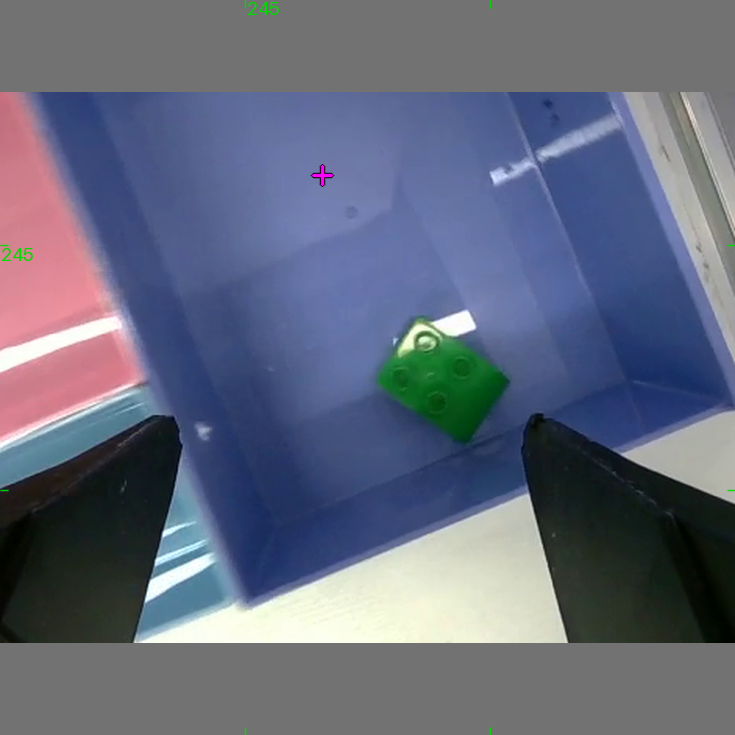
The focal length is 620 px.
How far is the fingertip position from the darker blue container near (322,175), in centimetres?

around 14.0 cm

